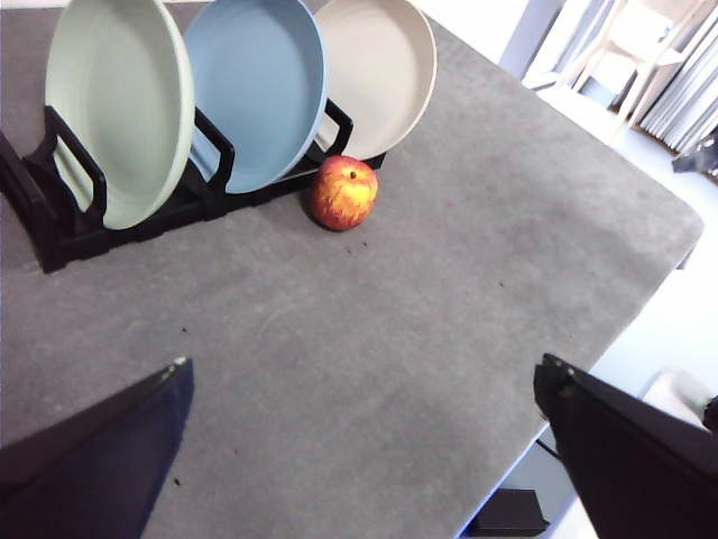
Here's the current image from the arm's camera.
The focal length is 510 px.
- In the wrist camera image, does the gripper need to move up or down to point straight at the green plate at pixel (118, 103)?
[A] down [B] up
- B
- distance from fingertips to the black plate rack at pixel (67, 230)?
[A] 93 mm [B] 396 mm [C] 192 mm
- B
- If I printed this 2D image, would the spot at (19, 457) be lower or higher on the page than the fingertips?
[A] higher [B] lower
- B
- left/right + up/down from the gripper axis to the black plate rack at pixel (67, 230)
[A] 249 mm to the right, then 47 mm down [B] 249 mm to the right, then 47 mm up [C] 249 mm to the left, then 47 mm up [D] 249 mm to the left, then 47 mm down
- D
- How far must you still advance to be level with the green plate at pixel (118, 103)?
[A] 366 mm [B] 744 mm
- A
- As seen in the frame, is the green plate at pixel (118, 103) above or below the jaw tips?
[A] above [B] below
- A
